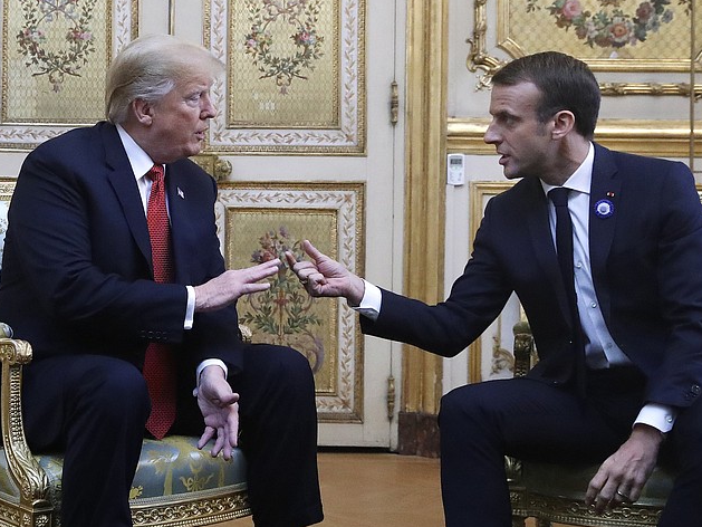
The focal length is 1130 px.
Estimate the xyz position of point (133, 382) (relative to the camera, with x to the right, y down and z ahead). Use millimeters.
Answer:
(-403, 220, 2093)

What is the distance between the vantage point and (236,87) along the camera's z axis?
4.35m

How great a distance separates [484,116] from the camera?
14.0ft

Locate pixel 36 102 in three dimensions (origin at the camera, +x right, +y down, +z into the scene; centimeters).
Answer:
(-121, -62, 435)

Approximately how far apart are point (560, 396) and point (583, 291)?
0.71 ft

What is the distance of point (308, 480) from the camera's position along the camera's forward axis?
2.30 m

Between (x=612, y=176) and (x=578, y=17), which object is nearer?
(x=612, y=176)

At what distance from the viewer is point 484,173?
4.27 m

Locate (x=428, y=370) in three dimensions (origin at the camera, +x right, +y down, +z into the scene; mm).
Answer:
(294, 408, 4329)

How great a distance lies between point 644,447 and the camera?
201cm

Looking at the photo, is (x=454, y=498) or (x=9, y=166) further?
(x=9, y=166)

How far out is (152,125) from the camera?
2398 millimetres

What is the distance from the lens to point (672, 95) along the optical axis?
4188 millimetres

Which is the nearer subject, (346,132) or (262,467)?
(262,467)

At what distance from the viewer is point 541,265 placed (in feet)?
7.51

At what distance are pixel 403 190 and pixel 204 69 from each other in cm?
198

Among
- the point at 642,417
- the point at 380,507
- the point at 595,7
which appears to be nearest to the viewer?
the point at 642,417

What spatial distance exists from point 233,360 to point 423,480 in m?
1.76

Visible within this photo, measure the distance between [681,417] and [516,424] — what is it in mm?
308

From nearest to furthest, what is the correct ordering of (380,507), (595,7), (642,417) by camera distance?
(642,417), (380,507), (595,7)

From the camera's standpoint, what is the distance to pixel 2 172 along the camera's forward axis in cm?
433

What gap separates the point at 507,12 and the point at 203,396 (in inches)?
98.3

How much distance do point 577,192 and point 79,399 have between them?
107cm
